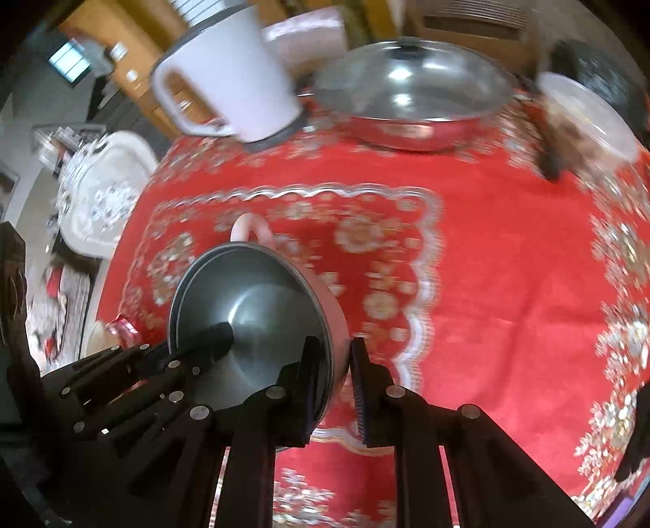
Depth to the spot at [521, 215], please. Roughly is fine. about 8 in
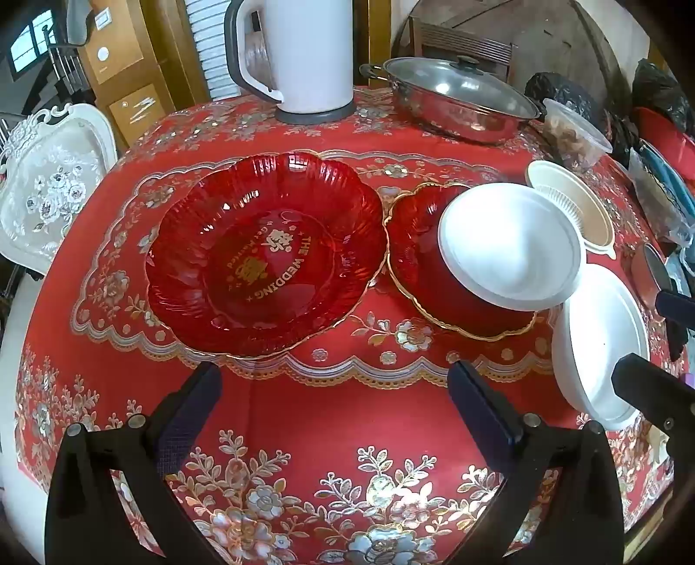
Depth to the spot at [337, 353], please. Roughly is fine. about 8 in
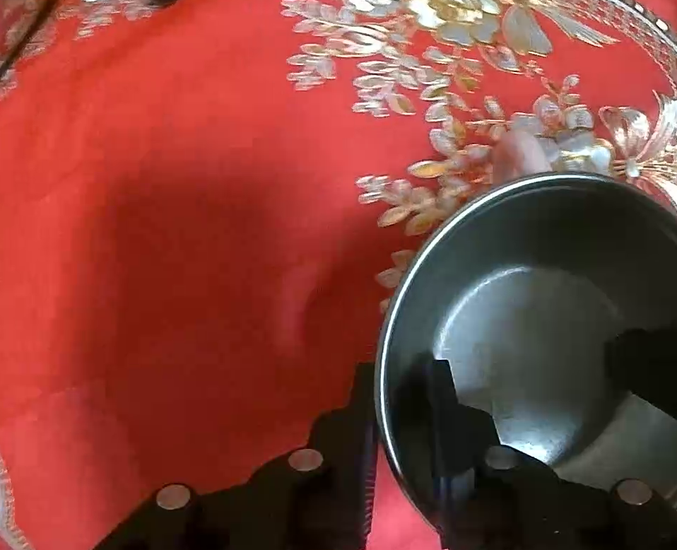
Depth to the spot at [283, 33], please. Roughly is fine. about 7 in
